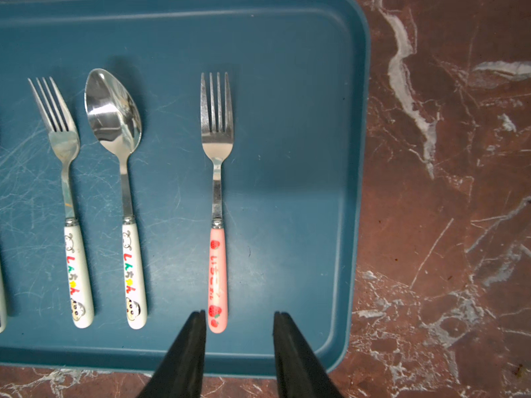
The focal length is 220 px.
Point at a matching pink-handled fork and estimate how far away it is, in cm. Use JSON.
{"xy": [217, 123], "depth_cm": 16.6}
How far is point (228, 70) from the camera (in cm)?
16.1
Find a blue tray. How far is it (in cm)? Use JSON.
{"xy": [290, 49], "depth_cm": 15.7}
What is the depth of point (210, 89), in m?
0.16
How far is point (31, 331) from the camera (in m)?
0.20
